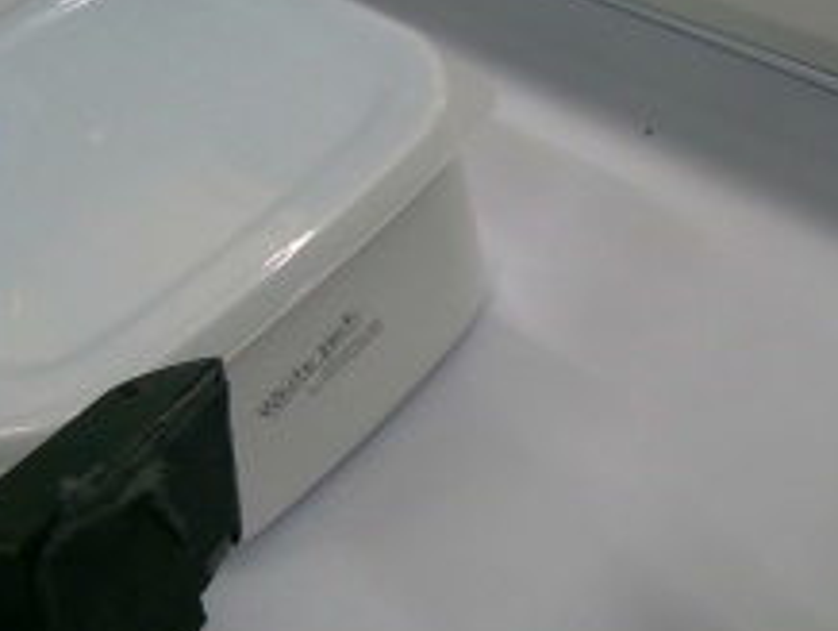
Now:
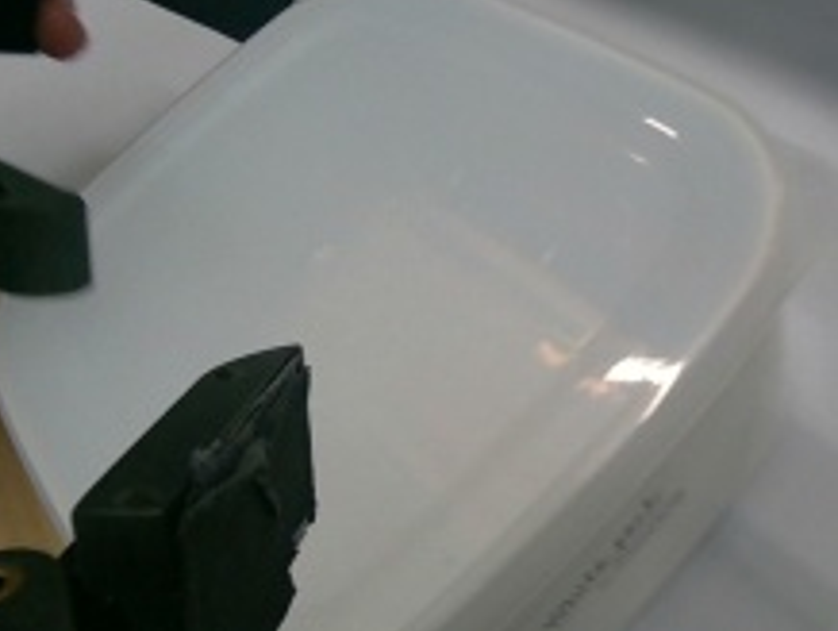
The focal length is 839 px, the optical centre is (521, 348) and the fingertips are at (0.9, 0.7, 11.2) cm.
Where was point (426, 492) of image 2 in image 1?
[150, 286]
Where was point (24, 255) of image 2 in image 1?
out of view
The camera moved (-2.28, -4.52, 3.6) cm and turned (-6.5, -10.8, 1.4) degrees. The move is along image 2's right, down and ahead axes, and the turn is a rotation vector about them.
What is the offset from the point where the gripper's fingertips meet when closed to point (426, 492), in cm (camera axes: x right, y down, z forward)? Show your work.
Same point in image 1: (150, 286)
Lens distortion: small
With the camera's turn undone = (150, 286) rotated by (6.5, 10.8, -1.4) degrees = (320, 203)
Shift in y = 203 - 492 = -289 px
Pixels from centre = 203 - 348 = -145 px
Depth = (focal length × move down - pixels from centre × move ahead) / shift = (839 × (-4.52) - (-145) × 3.6) / (-289) = (-3792.28 - (-522)) / (-289) = -3270.28 / (-289) = 11.3 cm
Right of the camera = (x - centre x) × depth / focal length = (426 - 521) × 11.3 / 839 = -1.3 cm
Down from the camera = (y - centre y) × depth / focal length = (492 - 348) × 11.3 / 839 = 1.9 cm
From the fingertips = (right, down, depth) - fingertips = (-1.3, 1.9, 11.3) - (0.9, 0.7, 11.2) = (-2.2, 1.2, 0.1) cm
Between the fingers? maybe
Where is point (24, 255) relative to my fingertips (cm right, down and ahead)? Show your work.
Same point in image 1: out of view, so can't triangulate
Estimated depth ≈ 13.0 cm
Right of the camera = (x - centre x) × depth / focal length = (24 - 521) × 13.0 / 839 = -7.7 cm
Down from the camera = (y - centre y) × depth / focal length = (255 - 348) × 13.0 / 839 = -1.4 cm
From the fingertips = (right, down, depth) - fingertips = (-7.7, -1.4, 13.0) - (0.9, 0.7, 11.2) = (-8.6, -2.1, 1.8) cm
Between the fingers? no
